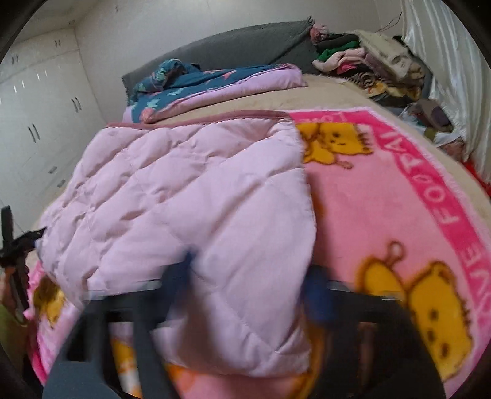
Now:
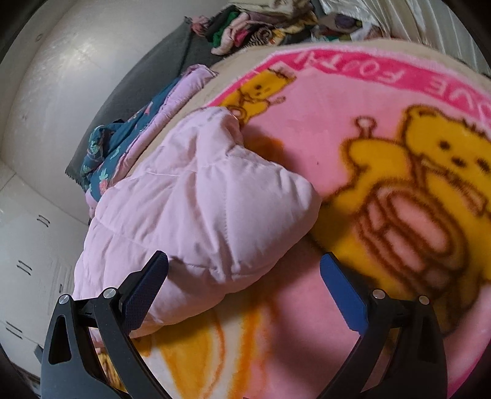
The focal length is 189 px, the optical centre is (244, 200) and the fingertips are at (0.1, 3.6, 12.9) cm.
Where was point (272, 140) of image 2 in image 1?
[316, 201]
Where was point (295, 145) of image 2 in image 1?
[332, 224]
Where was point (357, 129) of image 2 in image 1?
[387, 253]
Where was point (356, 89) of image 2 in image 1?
[411, 208]
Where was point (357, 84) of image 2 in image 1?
[415, 203]
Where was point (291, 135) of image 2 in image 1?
[334, 210]
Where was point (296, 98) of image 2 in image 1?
[361, 175]
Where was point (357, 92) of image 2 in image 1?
[410, 212]
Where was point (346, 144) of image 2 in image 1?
[370, 260]
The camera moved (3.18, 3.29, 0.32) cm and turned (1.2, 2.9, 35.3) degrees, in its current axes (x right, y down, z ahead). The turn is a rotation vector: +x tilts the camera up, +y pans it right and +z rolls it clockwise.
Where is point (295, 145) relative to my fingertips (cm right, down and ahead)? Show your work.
In image 1: (332, 224)
Lens distortion: small
Corrected for the turn = (332, 224) rotated by (-1.2, -2.9, -35.3) degrees = (320, 176)
Shift in y = 176 - 145 = 31 px
Pixels from centre = 176 - 200 = -24 px
Depth = (focal length * move down - pixels from centre * move ahead) / shift = (189 * 3.29 - (-24) * 0.32) / 31 = (621.81 - (-7.68)) / 31 = 629.49 / 31 = 20.3 cm
Right of the camera: about 5.8 cm
Down from the camera: about -6.2 cm
From the fingertips = (right, down, depth) - fingertips = (5.8, -6.2, 20.3) - (0.1, 3.6, 12.9) = (5.7, -9.8, 7.4) cm
Between the fingers? no
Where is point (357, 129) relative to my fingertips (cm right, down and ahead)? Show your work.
In image 1: (387, 253)
Lens distortion: too large to triangulate
Depth by eye: about 15.1 cm
Right of the camera: about 11.0 cm
Down from the camera: about -6.9 cm
From the fingertips = (right, down, depth) - fingertips = (11.0, -6.9, 15.1) - (0.1, 3.6, 12.9) = (10.9, -10.5, 2.2) cm
Between the fingers? no
